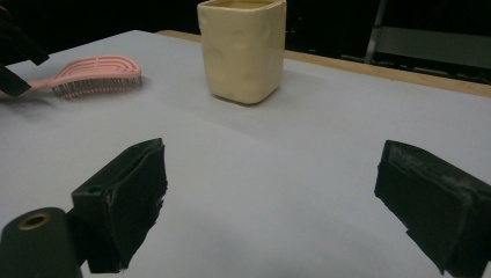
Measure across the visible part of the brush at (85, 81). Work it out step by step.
True span ≈ 5.2 cm
Opposite edges: (83, 59), (87, 95)
Apparent span = √((87 − 83)² + (95 − 59)²) = 36 px
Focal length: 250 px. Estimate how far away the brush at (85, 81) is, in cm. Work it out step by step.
Depth = focal length × true span / apparent span = 250 × 5.2 / 36 = 36.1 cm
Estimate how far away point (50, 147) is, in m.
0.263
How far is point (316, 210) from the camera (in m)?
0.191
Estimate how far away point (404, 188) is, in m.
0.078
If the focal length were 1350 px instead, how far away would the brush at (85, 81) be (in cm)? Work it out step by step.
Depth = focal length × true span / apparent span = 1350 × 5.2 / 36 = 195.0 cm
